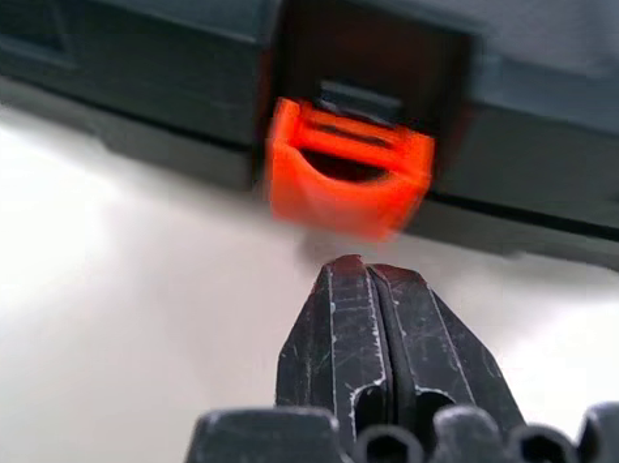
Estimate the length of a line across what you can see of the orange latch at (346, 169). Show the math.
True size ≈ 2.4 cm
Edges: (330, 231), (360, 117)
Size in the image = √((360 - 330)² + (231 - 117)²) = 118 px
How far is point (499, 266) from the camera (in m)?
0.141
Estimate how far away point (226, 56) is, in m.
0.088
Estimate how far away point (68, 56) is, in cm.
9.7
